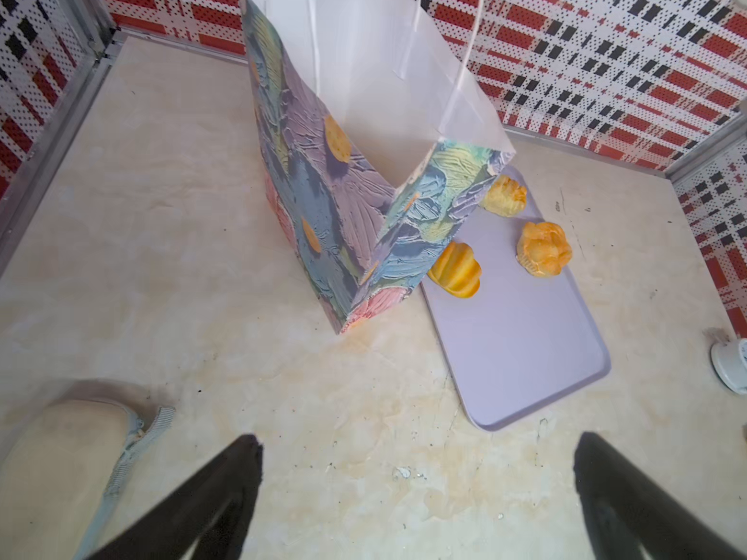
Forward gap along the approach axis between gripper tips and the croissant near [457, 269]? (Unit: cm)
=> approximately 33.2 centimeters
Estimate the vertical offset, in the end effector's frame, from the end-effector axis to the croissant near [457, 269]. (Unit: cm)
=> down: 11.0 centimeters
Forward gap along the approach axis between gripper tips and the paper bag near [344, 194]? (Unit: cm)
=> approximately 16.1 centimeters
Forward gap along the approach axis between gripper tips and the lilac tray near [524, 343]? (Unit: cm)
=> approximately 31.6 centimeters
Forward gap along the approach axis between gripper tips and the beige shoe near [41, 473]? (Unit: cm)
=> approximately 9.7 centimeters
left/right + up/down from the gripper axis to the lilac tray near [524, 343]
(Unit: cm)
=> right: 16.1 centimeters, then down: 21.7 centimeters
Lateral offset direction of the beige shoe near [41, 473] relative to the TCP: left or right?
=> left
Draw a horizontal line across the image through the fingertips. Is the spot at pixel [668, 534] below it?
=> yes
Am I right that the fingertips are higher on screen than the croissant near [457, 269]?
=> no
